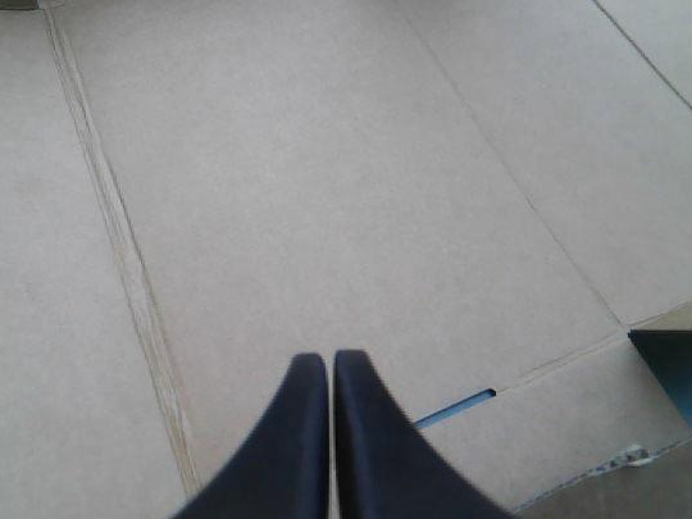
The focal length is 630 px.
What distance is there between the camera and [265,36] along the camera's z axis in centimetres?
33.2

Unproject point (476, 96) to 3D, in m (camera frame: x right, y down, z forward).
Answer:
(0.065, -0.082, 0.317)

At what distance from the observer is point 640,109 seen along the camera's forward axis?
31.6 cm

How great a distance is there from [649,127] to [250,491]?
0.299 metres

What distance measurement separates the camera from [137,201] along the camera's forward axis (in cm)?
28.5

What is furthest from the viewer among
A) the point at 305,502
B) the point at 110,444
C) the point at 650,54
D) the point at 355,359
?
the point at 650,54

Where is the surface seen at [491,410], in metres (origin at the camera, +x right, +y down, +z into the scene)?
(0.056, 0.058, 0.250)

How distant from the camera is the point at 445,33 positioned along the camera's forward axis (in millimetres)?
336

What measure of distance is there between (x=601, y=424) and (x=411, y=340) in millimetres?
77

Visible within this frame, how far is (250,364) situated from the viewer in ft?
0.835

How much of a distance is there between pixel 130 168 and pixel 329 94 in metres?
0.104

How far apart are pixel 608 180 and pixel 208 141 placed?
18.8cm

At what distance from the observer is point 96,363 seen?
0.254m

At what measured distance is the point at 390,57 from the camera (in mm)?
328

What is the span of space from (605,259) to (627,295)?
0.058 ft

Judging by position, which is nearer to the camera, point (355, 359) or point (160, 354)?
point (355, 359)

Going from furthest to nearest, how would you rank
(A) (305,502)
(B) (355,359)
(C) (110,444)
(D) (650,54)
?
1. (D) (650,54)
2. (C) (110,444)
3. (B) (355,359)
4. (A) (305,502)

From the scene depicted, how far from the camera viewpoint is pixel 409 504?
2.80 inches

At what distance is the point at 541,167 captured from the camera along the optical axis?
0.300 metres

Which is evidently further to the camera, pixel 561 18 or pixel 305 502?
pixel 561 18

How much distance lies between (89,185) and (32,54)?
0.089 meters

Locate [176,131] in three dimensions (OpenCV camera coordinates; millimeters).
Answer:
(-82, -62, 303)

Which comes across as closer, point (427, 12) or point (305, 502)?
point (305, 502)
